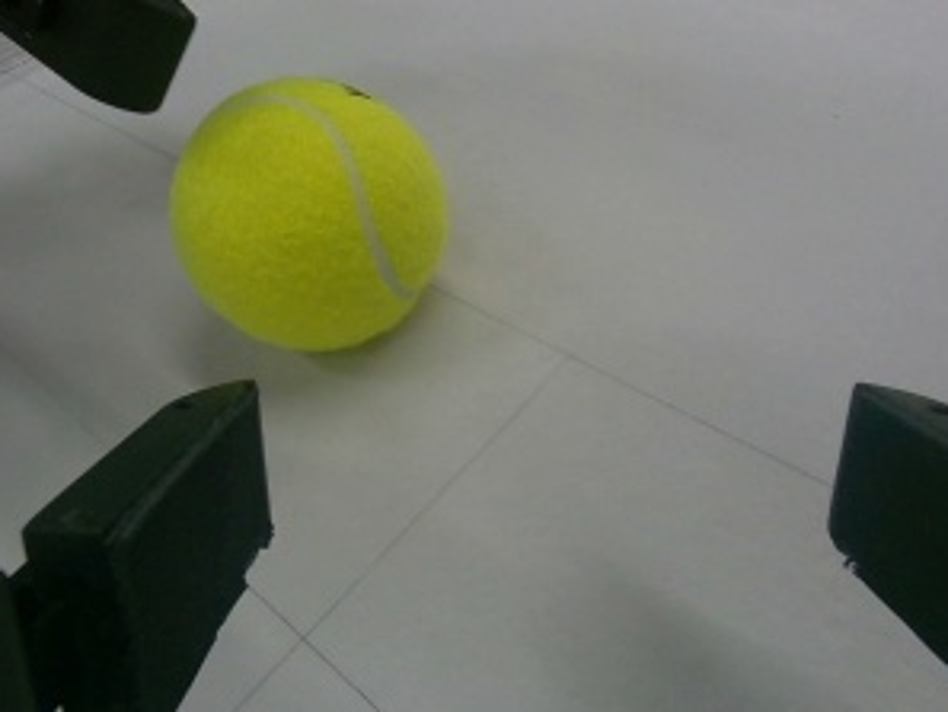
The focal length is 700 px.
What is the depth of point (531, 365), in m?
0.18
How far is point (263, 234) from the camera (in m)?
0.15
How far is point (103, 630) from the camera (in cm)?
6.2
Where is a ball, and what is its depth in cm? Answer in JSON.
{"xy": [308, 212], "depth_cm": 14.5}
